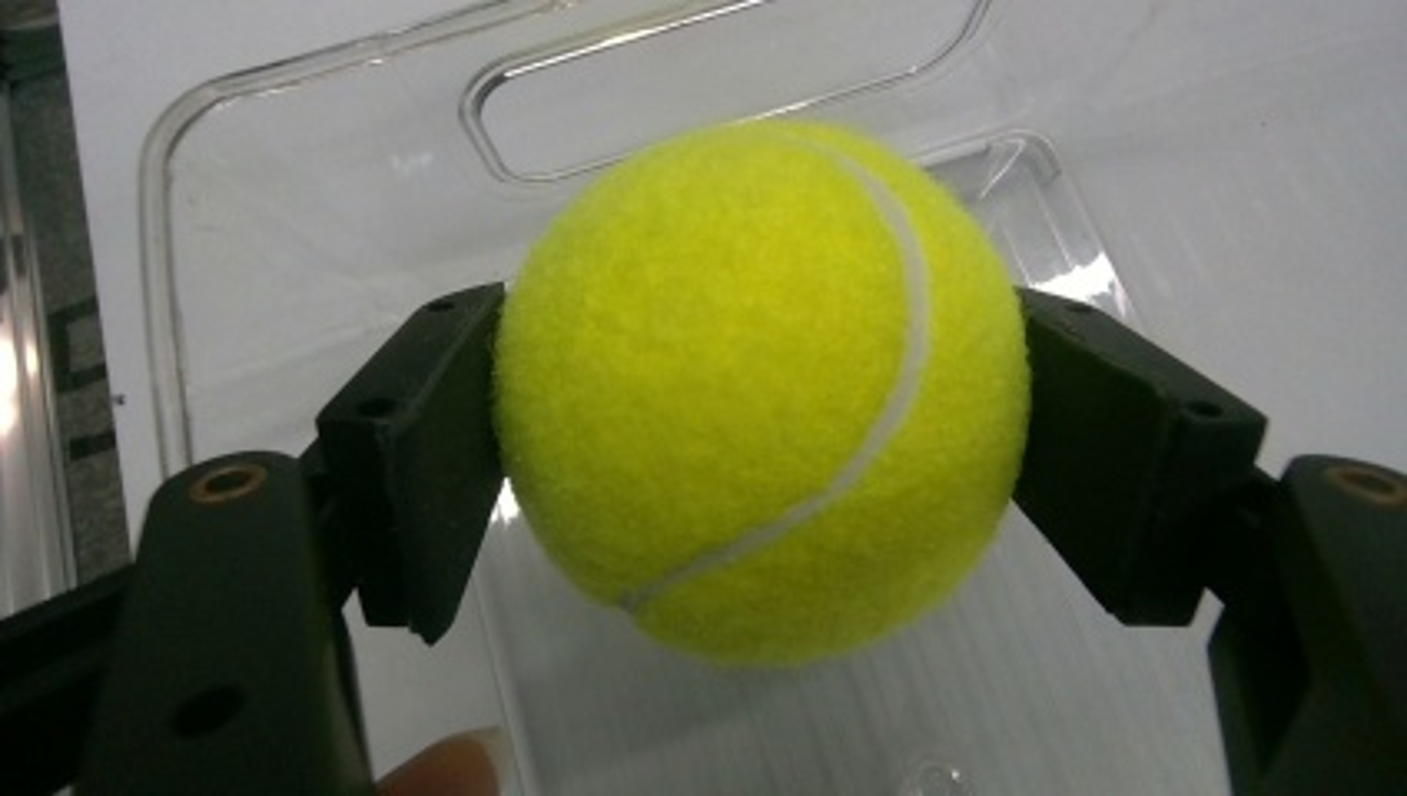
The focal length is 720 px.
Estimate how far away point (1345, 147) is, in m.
0.160
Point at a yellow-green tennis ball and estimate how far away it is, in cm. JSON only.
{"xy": [764, 376], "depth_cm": 7.7}
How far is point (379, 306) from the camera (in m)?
0.162
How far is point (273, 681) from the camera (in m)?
0.052
